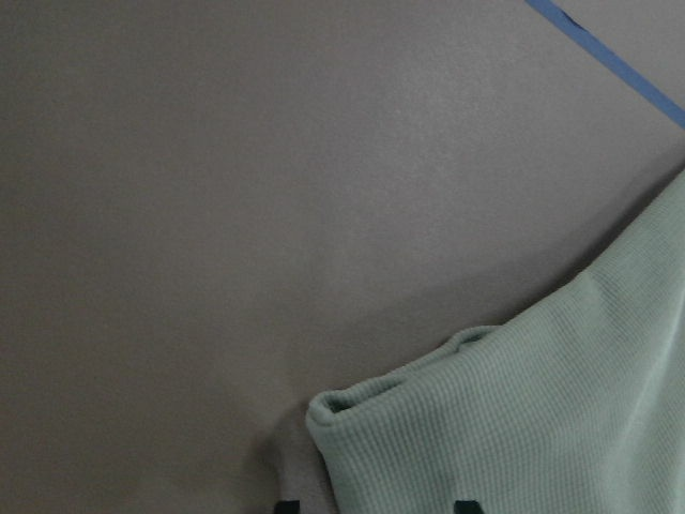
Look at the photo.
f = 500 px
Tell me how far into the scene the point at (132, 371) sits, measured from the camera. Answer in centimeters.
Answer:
roughly 14.5 cm
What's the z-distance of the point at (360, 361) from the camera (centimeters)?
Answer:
roughly 17.2 cm
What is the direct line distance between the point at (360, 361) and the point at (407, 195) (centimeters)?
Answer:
roughly 6.4 cm
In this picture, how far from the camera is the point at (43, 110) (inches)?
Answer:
roughly 5.6 in
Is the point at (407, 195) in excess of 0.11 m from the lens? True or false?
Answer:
true
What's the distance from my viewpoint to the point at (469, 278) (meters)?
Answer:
roughly 0.195 m
